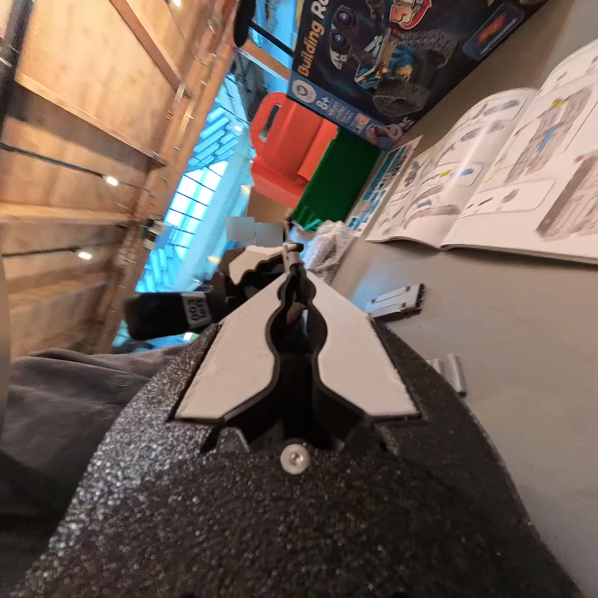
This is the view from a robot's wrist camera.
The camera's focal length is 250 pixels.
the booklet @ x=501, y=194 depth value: 6.2 inches
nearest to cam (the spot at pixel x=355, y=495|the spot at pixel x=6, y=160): The spot at pixel x=355, y=495
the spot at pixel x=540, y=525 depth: 3.5 inches
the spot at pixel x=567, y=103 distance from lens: 5.6 inches
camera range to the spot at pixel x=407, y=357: 3.1 inches
